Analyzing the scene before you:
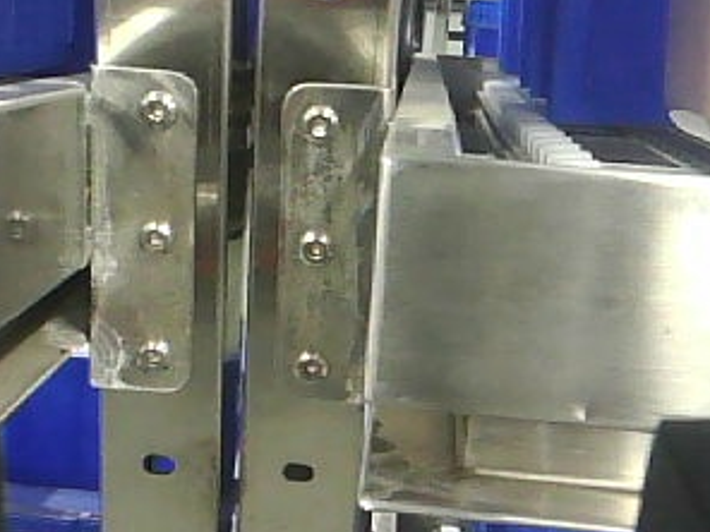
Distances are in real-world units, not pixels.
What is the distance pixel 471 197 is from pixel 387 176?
0.02 m

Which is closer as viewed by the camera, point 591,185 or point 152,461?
point 591,185

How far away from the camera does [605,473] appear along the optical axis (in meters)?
0.33

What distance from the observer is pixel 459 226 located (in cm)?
30.0

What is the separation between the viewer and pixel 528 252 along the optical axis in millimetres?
302

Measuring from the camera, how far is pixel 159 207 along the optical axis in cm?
43.9

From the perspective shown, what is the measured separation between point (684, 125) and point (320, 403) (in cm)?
32.7

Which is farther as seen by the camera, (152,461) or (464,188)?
(152,461)

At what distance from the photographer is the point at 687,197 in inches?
11.64

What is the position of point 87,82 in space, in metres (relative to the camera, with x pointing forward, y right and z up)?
(0.420, -0.096, 0.066)

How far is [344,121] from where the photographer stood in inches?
16.96

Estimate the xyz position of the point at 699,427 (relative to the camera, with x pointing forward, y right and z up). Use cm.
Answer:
(11.0, 3.1, -1.5)

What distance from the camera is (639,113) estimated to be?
2.734 feet

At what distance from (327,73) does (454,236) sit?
5.65 inches

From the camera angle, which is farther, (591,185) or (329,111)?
(329,111)

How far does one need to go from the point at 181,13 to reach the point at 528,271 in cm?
17.6

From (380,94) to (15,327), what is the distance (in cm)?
15.6

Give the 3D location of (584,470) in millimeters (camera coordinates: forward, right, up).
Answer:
(331, 63, -56)

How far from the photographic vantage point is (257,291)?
0.46 meters

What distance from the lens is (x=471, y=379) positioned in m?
0.31

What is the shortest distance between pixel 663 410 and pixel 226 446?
0.22 metres
